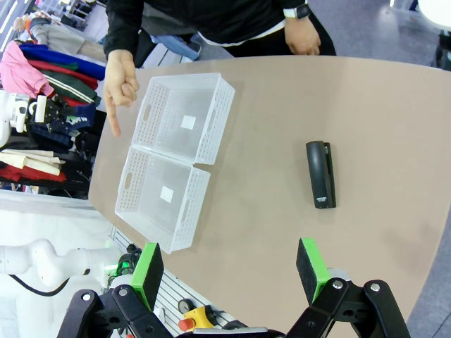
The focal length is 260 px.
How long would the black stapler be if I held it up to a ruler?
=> 11.4 centimetres
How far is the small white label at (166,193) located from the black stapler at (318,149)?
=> 44.5 centimetres
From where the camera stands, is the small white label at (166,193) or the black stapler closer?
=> The black stapler
